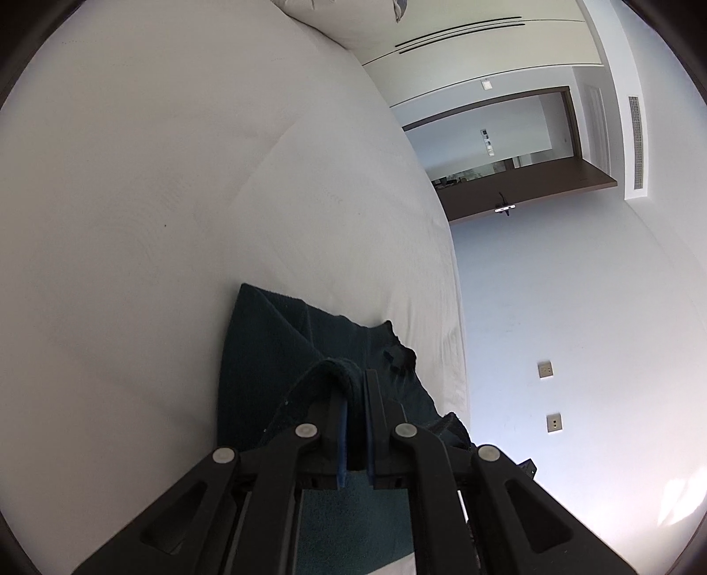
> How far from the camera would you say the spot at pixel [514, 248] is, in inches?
Approximately 68.9 inches.
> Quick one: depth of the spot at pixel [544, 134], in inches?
The depth is 93.4 inches.
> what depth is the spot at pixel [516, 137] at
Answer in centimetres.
Close to 255.3 centimetres.
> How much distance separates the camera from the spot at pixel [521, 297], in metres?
I'd estimate 1.560 metres.
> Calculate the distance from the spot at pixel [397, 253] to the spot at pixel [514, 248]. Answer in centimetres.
Around 171.0 centimetres, point to point.
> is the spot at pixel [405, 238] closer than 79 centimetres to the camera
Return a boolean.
true
